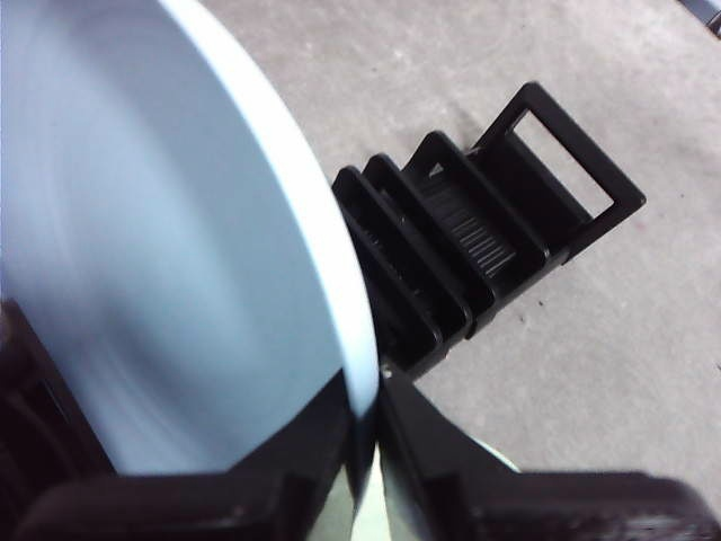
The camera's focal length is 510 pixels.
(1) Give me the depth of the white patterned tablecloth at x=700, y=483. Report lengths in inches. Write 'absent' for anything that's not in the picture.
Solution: absent
(2) Find a blue plate and give the pixel. Write 'absent' for anything that's not in the picture.
Solution: x=148, y=249
(3) How far is the spot at x=598, y=168 to the spot at x=277, y=443? Report lengths in inches.
Solution: ~13.5 in
(4) As seen in the photo, which lies farther from the camera: the spot at x=58, y=355 or the spot at x=439, y=25?
Solution: the spot at x=439, y=25
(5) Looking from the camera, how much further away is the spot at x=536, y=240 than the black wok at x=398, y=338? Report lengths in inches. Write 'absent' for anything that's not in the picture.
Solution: absent
